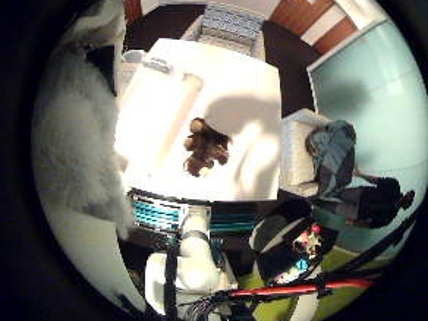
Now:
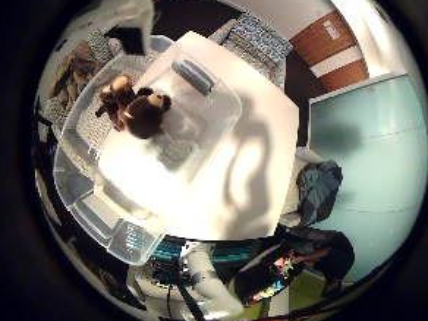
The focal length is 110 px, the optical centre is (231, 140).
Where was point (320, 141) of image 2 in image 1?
[330, 105]
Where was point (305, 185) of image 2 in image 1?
[316, 150]
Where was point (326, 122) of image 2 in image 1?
[330, 84]
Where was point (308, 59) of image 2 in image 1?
[296, 30]
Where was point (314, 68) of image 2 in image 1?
[305, 36]
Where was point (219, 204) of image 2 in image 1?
hidden
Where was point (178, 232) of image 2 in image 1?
[170, 191]
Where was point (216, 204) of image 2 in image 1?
hidden
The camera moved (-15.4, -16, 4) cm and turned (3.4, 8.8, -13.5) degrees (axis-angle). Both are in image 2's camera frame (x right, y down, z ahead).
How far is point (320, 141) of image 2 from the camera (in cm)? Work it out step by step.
Same point in image 1: (330, 105)
Lens distortion: too large to triangulate
Depth: about 195.0 cm
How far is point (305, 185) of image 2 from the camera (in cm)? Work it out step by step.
Same point in image 1: (316, 150)
Lens distortion: too large to triangulate
Depth: about 100.7 cm
